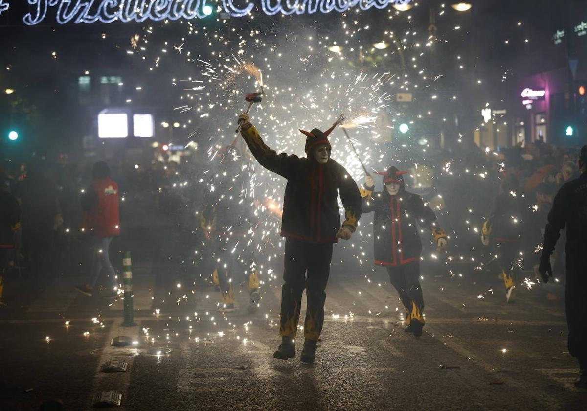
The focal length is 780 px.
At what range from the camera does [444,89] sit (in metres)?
22.4

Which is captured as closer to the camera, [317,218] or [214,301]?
[317,218]

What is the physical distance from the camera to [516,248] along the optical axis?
11789mm

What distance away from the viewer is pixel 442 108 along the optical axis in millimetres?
23297

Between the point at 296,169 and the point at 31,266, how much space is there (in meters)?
9.29

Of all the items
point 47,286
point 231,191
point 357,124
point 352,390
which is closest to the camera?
point 352,390

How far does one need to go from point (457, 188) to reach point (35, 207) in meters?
8.27

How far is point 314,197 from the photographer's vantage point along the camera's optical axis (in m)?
7.35

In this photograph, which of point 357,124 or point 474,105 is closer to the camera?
point 357,124

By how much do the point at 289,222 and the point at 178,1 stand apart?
10395mm

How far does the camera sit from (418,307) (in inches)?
338

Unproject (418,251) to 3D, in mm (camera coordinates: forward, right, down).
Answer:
(8945, 1431, 529)

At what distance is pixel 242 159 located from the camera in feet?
34.1

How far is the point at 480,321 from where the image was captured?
31.4 ft

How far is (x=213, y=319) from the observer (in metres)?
9.60

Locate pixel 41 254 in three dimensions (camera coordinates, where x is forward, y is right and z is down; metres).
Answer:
(14.87, -4.80, 0.93)

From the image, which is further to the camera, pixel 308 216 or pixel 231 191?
pixel 231 191

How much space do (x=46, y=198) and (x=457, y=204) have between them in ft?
26.5

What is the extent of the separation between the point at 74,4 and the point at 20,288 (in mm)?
8714

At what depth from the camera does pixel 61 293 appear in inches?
472

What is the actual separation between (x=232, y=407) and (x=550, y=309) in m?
6.35

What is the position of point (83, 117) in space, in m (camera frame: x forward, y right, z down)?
(45.16, -12.15, -5.08)

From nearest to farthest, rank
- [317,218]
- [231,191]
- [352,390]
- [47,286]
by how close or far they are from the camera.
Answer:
[352,390]
[317,218]
[231,191]
[47,286]
